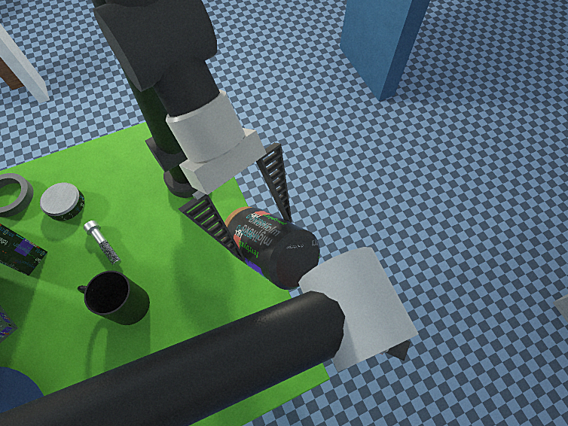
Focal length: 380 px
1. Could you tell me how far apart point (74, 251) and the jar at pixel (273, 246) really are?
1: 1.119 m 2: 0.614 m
2
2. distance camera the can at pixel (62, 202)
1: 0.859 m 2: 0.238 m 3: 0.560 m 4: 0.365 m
1
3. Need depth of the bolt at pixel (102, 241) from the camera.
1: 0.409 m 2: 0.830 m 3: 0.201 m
2
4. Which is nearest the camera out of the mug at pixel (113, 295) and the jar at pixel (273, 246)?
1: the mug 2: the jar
2
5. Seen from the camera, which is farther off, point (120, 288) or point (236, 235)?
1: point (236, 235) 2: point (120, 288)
2
